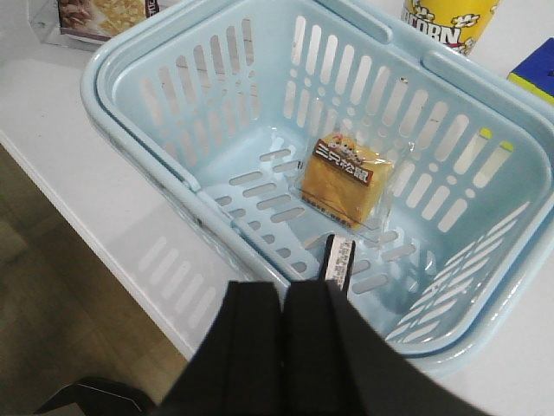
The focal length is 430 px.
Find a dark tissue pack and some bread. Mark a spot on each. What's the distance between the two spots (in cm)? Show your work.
Dark tissue pack: at (339, 256), depth: about 37.1 cm
Bread: at (345, 181), depth: about 40.6 cm
Gap across the image: about 6.8 cm
Depth gap = 40.6 - 37.1 = 3.5 cm
Total distance = sqrt(gap across the image^2 + depth gap^2) = sqrt(6.8^2 + 3.5^2) = 7.6 cm
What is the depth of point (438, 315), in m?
0.266
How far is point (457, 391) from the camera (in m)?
0.373
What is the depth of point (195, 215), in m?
0.251
